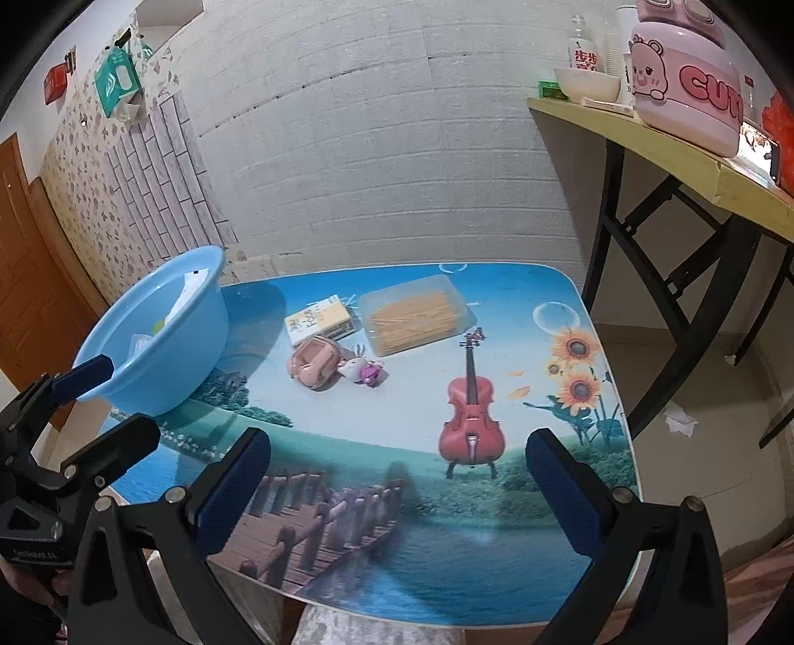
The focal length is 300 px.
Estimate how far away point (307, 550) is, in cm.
15.6
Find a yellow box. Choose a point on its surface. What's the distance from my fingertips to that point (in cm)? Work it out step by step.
Where the fingertips would meet: at (400, 424), depth ~ 12.9 cm
Yellow box: at (320, 319), depth ~ 28.8 cm
Ahead = object depth - fingertip depth = 28.8 - 12.9 = 15.9 cm
Right of the fingertips ~ -7.7 cm
Down from the fingertips ~ -5.8 cm
Distance = sqrt(ahead**2 + right**2 + down**2) = sqrt(15.9**2 + (-7.7)**2 + (-5.8)**2) = 18.6 cm
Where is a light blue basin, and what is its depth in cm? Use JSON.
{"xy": [198, 338], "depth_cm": 24.8}
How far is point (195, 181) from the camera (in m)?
0.72
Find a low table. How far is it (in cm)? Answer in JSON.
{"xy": [521, 317], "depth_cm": 27.8}
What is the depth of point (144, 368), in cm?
19.3
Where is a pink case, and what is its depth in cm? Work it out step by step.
Position in the image: (313, 366)
Opposite edges: (302, 384), (326, 338)
Size in the image = sqrt((326 - 302)**2 + (384 - 338)**2) = 52 px
Actual size ~ 4.4 cm
Depth = focal length * actual size / size in the image = 300 * 4.4 / 52 = 25.4 cm
